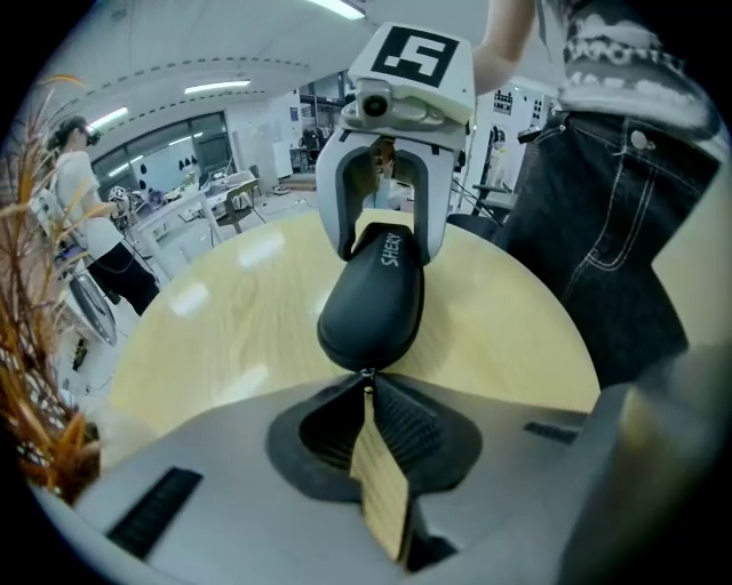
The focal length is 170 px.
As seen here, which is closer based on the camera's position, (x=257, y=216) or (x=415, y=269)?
(x=415, y=269)

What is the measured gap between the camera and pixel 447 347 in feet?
0.448

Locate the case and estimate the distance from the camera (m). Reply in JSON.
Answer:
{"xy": [372, 307], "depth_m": 0.093}

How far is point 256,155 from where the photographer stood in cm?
322.6

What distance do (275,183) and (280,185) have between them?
0.917 ft

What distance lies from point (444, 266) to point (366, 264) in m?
0.138

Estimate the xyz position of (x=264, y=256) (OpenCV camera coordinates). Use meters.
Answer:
(-0.153, -0.050, 0.233)

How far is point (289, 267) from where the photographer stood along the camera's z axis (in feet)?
0.694

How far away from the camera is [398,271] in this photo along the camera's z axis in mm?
114

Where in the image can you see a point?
(367, 384)

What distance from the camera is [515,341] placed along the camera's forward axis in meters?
0.136

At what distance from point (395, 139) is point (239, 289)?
229mm

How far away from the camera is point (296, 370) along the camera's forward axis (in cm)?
12.1

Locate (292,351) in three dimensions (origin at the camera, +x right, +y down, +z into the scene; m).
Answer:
(-0.062, 0.051, 0.133)

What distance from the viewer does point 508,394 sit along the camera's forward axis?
4.31 inches

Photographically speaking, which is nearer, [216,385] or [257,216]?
[216,385]

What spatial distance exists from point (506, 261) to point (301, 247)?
318 millimetres

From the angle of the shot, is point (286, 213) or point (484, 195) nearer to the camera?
point (484, 195)

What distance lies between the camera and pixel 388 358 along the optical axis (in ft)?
0.307
